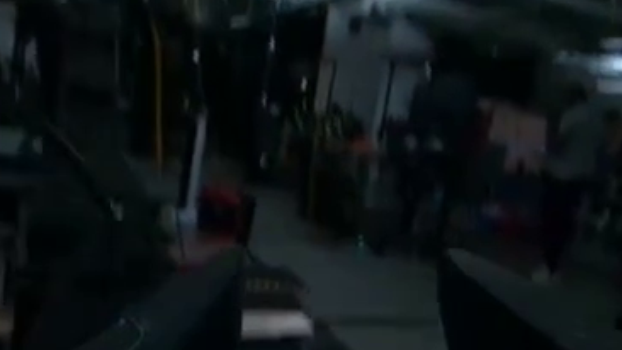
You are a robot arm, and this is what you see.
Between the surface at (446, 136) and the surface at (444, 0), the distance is 4.1 feet.
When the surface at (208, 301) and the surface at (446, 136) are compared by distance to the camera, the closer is the surface at (208, 301).
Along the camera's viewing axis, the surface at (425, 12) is 16.6 feet out.
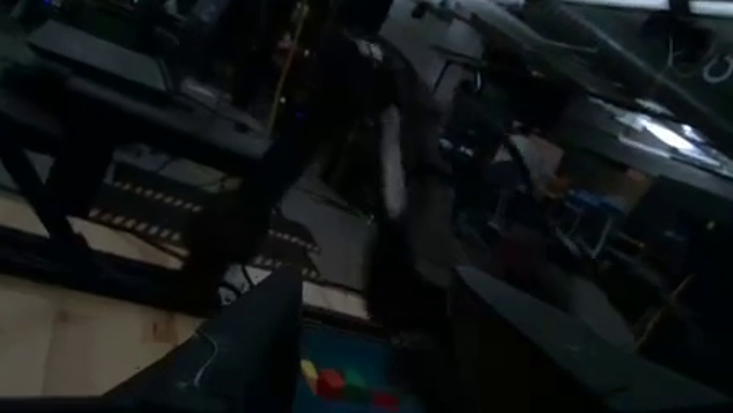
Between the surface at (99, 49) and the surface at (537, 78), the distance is 16.2 feet.
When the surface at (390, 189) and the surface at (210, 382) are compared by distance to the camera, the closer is the surface at (210, 382).
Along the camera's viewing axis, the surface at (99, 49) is 3.3 feet out.
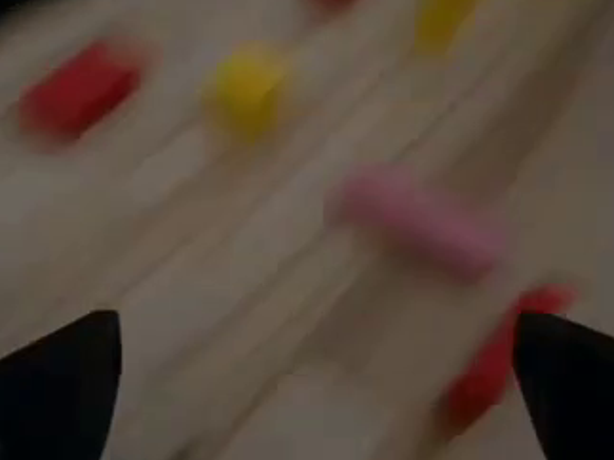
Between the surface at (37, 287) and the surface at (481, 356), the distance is 0.6 feet.
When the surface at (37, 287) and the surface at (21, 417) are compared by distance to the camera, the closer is the surface at (21, 417).
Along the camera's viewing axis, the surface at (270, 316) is 0.8 feet out.
